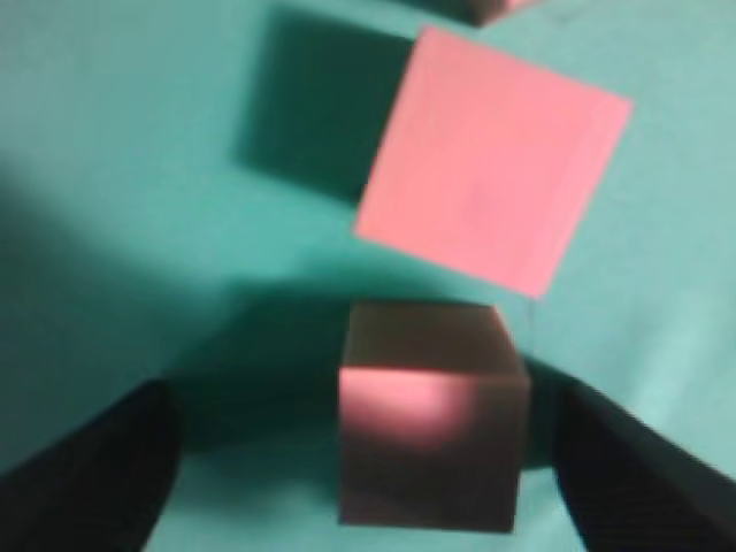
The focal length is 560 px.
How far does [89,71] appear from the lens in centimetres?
10.3

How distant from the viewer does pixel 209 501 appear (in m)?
0.131

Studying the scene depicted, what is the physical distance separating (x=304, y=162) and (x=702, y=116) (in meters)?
0.073

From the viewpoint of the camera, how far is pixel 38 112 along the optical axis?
105 mm

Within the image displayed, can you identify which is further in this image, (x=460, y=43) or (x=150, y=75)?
(x=150, y=75)

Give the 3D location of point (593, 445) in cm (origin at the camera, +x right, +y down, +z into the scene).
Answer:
(4.0, 3.4, 10.1)

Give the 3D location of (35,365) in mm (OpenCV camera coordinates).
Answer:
(-71, 23, 121)

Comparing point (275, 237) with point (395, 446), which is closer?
point (395, 446)

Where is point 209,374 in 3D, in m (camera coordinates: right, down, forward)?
(-0.034, 0.025, 0.121)

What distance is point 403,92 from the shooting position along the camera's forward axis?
7.5 cm

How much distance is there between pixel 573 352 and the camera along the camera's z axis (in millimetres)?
117

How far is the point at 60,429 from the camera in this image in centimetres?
12.6

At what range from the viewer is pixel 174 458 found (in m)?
0.115

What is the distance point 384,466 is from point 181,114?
2.84 inches

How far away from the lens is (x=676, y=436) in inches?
4.83

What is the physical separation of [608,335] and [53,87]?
117mm

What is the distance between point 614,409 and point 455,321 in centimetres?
3.2

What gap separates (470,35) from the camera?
0.100m

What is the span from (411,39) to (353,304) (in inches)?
2.00

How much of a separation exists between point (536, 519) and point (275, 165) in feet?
0.324
